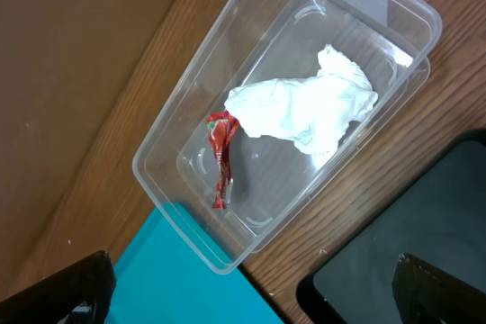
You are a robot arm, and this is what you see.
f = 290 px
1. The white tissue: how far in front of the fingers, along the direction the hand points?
260 millimetres
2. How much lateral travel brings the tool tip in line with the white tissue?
right by 56 millimetres
